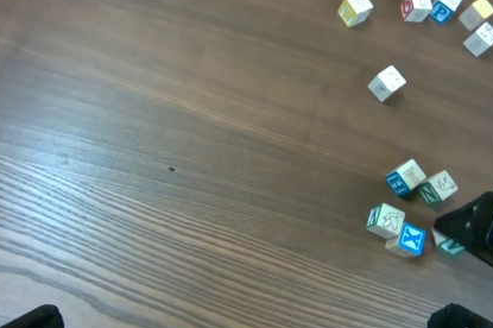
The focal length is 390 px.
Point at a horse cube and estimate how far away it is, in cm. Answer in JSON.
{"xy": [408, 176], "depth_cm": 46.3}
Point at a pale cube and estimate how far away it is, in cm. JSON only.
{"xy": [389, 81], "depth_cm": 49.7}
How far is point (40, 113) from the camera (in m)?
0.434
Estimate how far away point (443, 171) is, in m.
0.475
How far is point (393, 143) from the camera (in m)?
0.508
